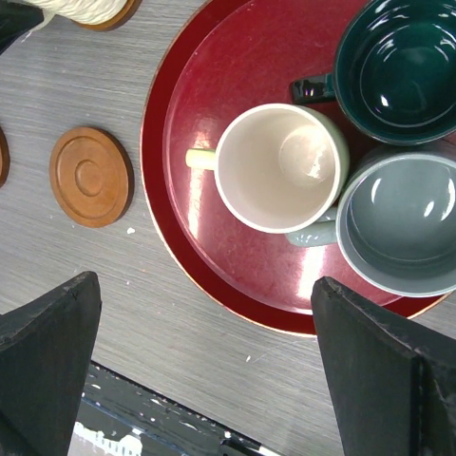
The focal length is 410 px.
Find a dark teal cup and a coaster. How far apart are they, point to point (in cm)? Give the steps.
Dark teal cup: at (412, 81), depth ≈ 29.7 cm
Coaster: at (91, 165), depth ≈ 44.4 cm
Difference in the image plane ≈ 27.9 cm
Depth difference = 44.4 - 29.7 = 14.7 cm
Distance = √(difference in the image plane² + depth difference²) = √(27.9² + 14.7²) = 31.5 cm
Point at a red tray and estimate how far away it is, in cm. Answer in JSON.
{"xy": [250, 45], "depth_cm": 34.7}
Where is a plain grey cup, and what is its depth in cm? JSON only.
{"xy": [415, 227], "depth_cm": 32.1}
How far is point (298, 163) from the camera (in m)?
0.323
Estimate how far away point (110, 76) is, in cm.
41.5
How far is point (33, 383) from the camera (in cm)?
9.4
